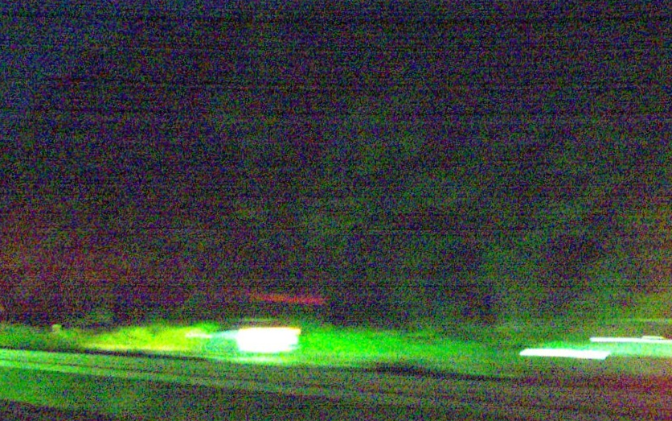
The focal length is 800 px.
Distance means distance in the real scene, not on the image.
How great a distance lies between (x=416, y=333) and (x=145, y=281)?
89.0ft

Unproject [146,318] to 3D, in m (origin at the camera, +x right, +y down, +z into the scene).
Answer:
(-10.79, 6.09, 46.96)

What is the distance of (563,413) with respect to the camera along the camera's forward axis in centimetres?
645

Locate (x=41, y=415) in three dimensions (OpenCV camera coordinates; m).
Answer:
(-4.06, 2.78, 11.35)

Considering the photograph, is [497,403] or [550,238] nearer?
[497,403]

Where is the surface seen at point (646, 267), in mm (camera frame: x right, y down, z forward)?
(11542, 2013, 28815)

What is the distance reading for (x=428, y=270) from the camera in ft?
102

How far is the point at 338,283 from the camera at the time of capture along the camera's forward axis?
34703 mm

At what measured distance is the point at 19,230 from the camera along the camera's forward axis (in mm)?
50862

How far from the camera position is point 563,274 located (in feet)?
105

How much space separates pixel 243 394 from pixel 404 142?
59.1 ft

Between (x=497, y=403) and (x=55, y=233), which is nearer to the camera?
(x=497, y=403)

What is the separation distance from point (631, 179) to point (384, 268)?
40.2 feet

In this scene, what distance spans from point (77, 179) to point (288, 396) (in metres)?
42.3

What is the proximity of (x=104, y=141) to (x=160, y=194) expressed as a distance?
21.5 ft

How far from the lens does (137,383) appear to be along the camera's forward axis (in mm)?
11549

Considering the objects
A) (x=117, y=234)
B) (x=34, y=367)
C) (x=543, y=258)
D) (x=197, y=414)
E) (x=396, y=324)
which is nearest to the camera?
(x=197, y=414)

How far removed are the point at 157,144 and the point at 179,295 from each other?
895cm

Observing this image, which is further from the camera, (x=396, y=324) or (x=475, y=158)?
(x=396, y=324)

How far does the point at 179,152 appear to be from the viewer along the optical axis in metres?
44.1

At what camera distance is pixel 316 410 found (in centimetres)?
897

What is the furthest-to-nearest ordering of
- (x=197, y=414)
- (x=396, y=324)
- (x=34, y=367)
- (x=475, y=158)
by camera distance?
(x=396, y=324), (x=475, y=158), (x=34, y=367), (x=197, y=414)

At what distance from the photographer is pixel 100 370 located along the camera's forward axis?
12.1m
